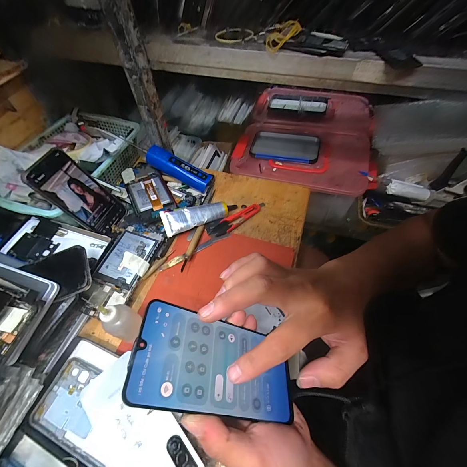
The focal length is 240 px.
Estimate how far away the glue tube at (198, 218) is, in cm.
44.2
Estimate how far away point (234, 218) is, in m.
0.444
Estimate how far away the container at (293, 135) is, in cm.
63.0
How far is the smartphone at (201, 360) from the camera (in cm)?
21.2
